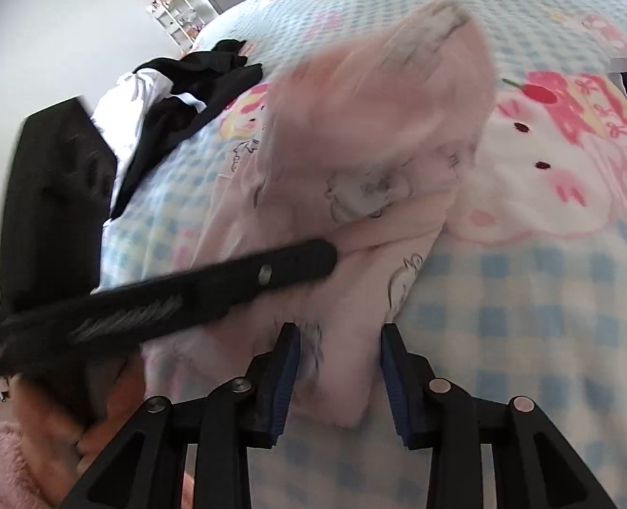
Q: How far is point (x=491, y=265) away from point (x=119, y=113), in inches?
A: 19.6 in
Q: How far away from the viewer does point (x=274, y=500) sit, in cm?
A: 11.5 cm
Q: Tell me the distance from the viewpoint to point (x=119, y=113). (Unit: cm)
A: 33.2 cm
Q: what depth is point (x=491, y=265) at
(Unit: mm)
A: 121 mm
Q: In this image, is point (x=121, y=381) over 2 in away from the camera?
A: Yes
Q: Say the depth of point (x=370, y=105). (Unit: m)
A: 0.100 m
